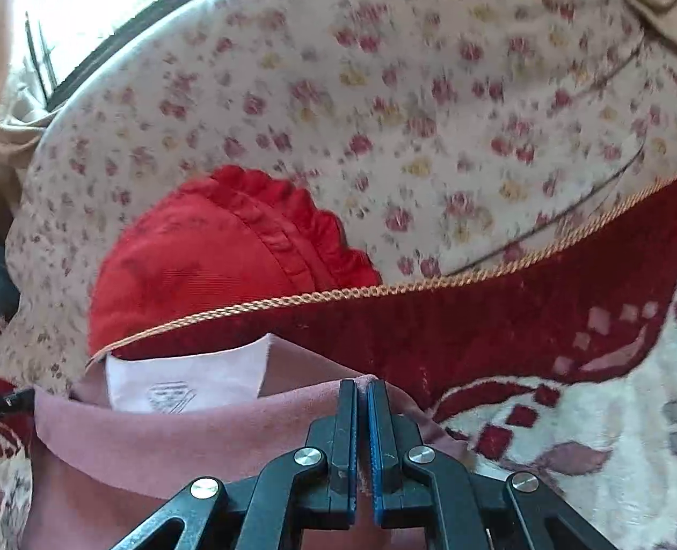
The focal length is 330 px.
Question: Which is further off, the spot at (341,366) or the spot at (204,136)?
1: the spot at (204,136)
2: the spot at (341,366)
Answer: 1: the spot at (204,136)

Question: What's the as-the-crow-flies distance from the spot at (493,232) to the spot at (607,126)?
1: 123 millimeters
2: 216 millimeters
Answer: 2: 216 millimeters

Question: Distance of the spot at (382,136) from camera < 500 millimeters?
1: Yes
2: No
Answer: 1: Yes

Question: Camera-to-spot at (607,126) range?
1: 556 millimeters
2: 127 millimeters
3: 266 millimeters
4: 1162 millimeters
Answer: 3: 266 millimeters

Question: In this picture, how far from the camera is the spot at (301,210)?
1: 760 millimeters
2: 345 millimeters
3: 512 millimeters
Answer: 2: 345 millimeters

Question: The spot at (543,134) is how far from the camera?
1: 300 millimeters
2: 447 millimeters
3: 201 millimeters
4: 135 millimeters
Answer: 1: 300 millimeters

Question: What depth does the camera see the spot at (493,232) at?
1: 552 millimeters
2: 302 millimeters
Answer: 2: 302 millimeters

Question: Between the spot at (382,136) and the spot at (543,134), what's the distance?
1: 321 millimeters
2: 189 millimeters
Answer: 2: 189 millimeters

